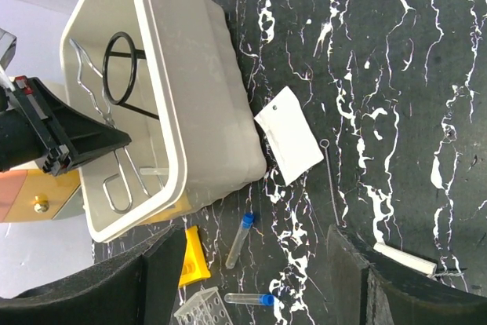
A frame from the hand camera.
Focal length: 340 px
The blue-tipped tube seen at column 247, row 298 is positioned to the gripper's left.
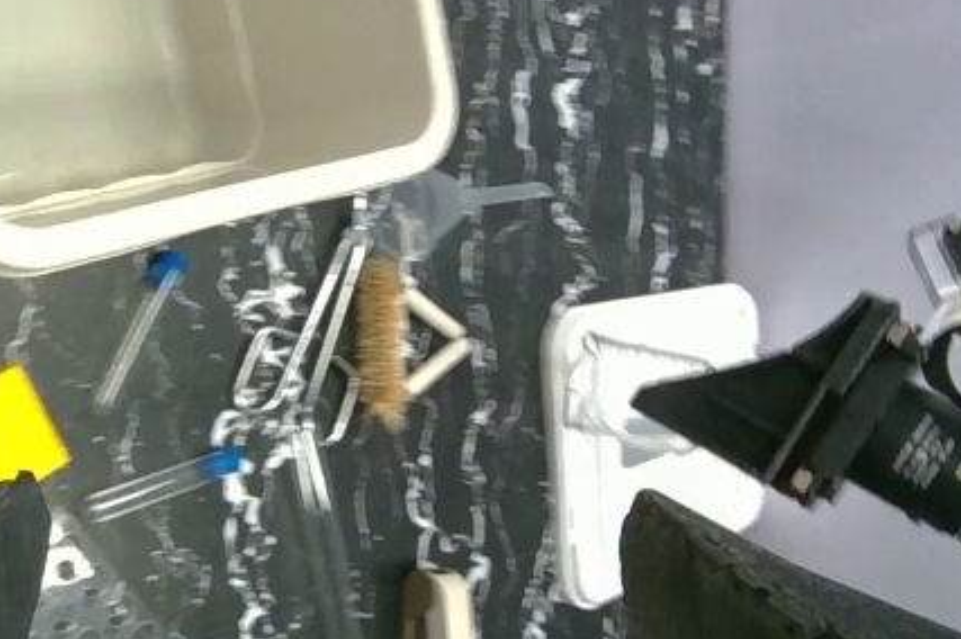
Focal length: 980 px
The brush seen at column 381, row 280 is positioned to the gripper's right.
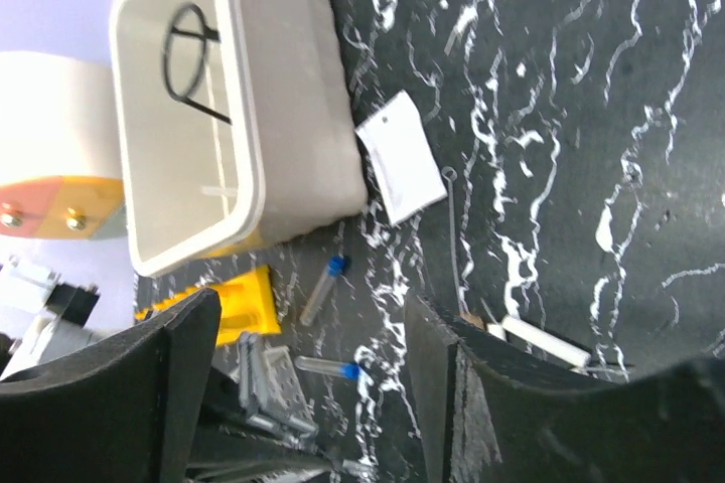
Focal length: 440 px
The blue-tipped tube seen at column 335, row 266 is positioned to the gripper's right.
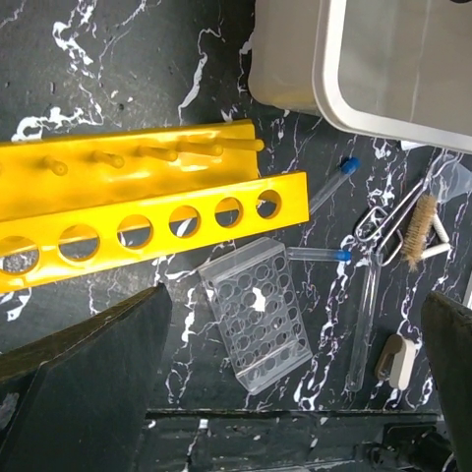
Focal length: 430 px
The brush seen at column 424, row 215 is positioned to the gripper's right.
